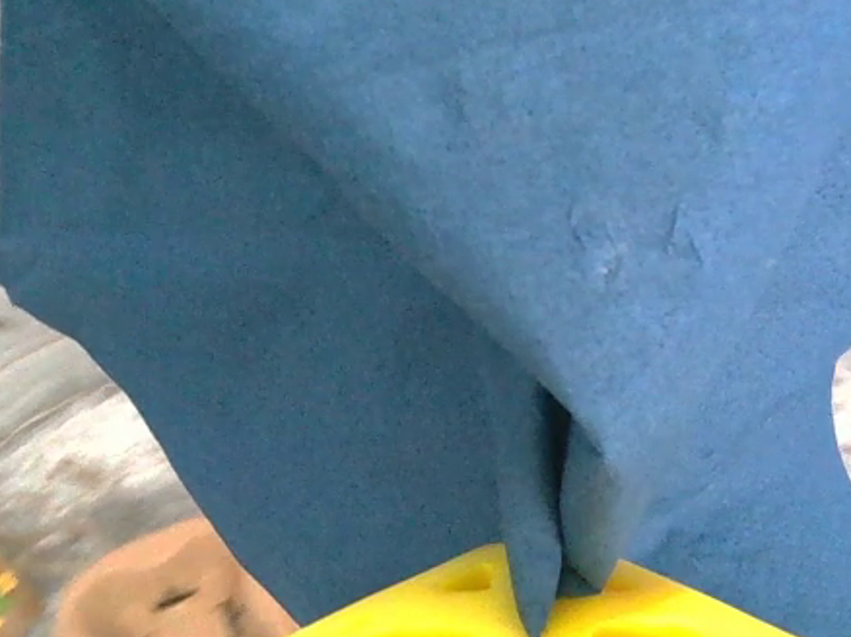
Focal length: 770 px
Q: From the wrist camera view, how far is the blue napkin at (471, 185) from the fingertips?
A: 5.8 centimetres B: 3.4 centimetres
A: A
